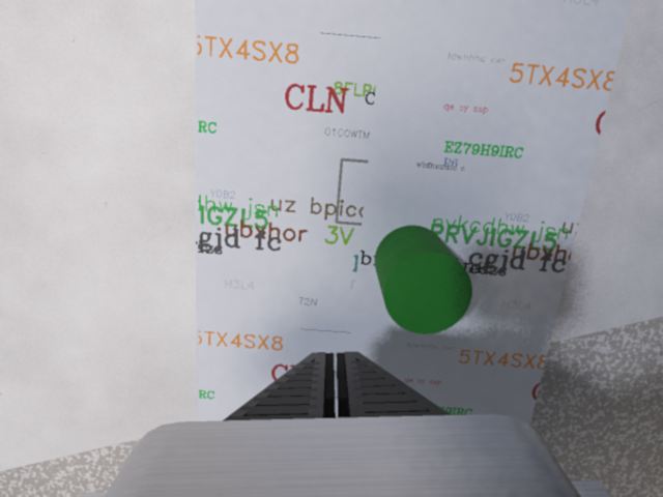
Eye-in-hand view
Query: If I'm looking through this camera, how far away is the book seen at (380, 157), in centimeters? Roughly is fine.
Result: Roughly 18 cm
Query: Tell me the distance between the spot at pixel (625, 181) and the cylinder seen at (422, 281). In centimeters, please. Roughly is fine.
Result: Roughly 11 cm
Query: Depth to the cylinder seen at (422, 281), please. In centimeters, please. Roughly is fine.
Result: Roughly 15 cm
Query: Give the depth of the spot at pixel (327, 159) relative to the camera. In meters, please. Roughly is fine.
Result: Roughly 0.18 m
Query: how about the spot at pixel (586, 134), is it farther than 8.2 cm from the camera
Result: Yes
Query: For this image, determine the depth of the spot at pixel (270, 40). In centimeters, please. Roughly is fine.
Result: Roughly 17 cm
